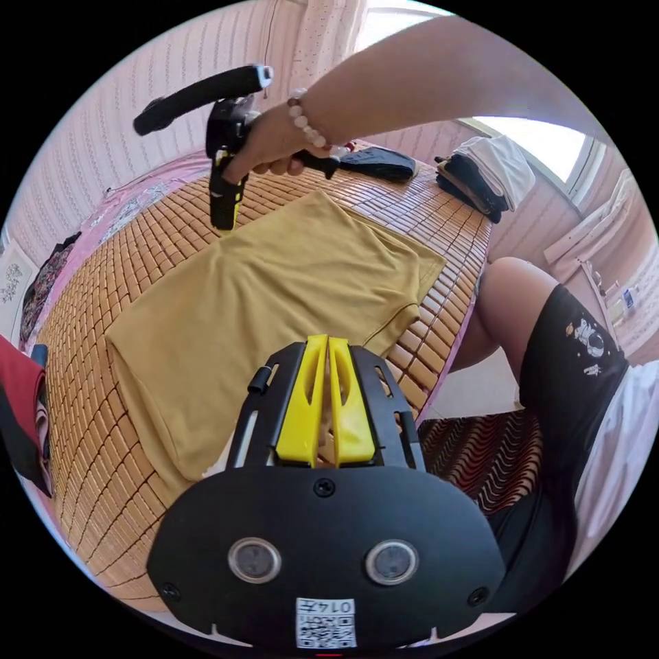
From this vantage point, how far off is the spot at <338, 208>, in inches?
12.1

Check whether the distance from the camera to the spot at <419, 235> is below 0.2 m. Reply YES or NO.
NO

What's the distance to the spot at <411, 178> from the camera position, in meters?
0.500

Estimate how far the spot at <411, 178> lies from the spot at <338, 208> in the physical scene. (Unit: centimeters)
44.8

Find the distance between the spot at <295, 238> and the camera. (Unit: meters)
0.272

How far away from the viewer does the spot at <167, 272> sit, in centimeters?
22.9

